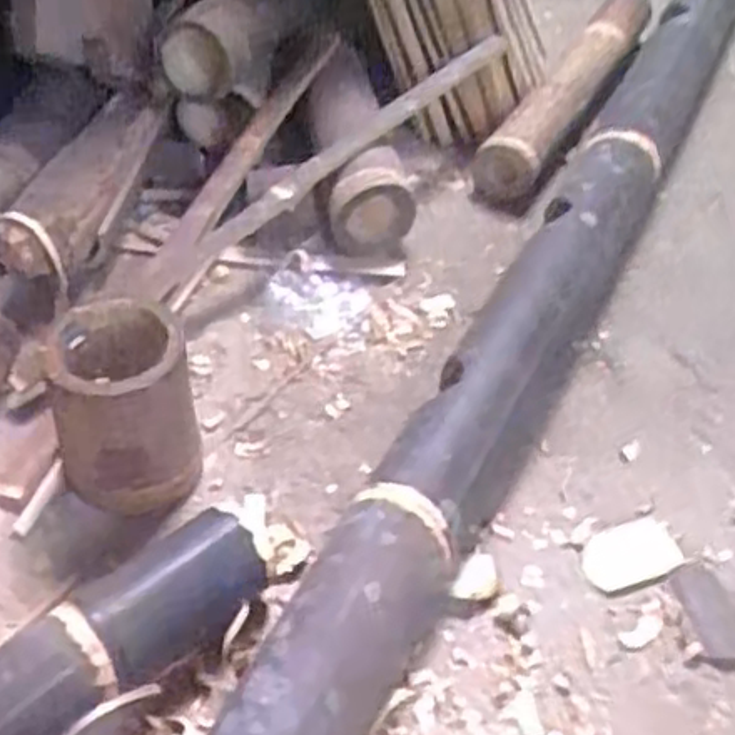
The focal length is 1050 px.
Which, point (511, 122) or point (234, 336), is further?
point (511, 122)

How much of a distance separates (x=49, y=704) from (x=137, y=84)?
0.557 metres

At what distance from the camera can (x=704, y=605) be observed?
65.7cm

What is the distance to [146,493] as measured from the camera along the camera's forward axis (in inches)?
26.03

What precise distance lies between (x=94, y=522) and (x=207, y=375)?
0.471 ft

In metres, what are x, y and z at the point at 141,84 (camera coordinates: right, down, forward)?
(-0.195, -0.244, 0.900)

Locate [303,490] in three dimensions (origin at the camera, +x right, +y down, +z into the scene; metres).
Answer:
(-0.043, 0.082, 0.702)

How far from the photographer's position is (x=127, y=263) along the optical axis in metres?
0.842

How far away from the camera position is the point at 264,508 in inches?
27.11

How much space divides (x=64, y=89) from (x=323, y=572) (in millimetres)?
512

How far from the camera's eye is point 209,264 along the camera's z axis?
0.835 m

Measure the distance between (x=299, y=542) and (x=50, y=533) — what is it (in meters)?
0.158

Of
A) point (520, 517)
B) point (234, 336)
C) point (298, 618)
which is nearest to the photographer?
point (298, 618)

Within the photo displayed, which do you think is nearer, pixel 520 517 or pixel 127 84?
pixel 520 517

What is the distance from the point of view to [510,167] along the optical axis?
913 mm

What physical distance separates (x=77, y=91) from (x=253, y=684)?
55.7 cm

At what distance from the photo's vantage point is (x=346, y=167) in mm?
850

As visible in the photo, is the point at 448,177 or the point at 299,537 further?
the point at 448,177

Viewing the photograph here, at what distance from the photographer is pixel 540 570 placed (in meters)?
0.668

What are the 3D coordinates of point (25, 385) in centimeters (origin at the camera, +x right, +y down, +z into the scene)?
(-23.6, 1.2, 72.2)

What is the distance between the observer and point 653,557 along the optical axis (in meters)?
0.680

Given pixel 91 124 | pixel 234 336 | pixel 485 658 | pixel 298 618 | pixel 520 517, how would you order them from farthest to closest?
pixel 91 124 → pixel 234 336 → pixel 520 517 → pixel 485 658 → pixel 298 618

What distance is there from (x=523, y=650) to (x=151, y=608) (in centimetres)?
22.0
